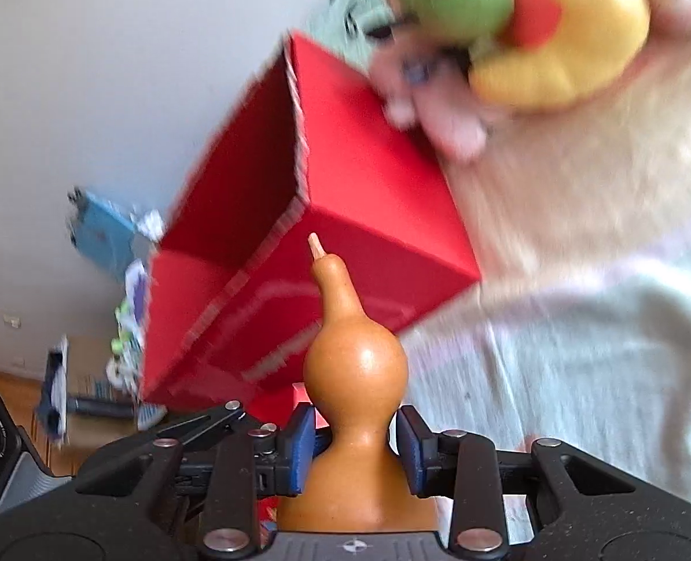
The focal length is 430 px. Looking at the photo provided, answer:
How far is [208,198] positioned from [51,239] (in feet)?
3.200

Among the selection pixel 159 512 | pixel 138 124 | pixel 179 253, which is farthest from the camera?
pixel 138 124

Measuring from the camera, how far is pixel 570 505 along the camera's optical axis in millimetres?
59

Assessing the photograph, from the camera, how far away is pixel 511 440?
0.701 ft

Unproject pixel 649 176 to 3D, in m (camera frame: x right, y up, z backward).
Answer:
(0.160, 0.058, -0.183)

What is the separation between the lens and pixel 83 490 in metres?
0.063

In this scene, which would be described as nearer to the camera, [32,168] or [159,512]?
[159,512]

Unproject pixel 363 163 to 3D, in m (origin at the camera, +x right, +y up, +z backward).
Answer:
(0.011, 0.070, -0.254)

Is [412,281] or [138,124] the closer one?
[412,281]

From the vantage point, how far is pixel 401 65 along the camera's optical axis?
291 millimetres

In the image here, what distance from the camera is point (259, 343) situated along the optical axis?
0.310 metres

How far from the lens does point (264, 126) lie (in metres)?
0.373

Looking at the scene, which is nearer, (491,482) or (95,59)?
(491,482)

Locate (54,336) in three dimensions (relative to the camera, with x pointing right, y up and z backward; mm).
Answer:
(-1301, -226, -1597)

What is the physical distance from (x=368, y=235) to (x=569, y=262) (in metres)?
0.111

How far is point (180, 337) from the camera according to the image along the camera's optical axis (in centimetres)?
44.8

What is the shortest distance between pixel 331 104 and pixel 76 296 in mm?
1459

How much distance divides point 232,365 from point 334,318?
0.228 metres

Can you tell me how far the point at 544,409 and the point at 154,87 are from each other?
33.58 inches

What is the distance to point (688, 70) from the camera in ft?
0.541

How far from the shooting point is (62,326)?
5.010ft

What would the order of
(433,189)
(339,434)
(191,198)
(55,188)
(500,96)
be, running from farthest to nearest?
(55,188) > (191,198) > (433,189) > (500,96) > (339,434)

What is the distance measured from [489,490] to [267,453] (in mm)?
50
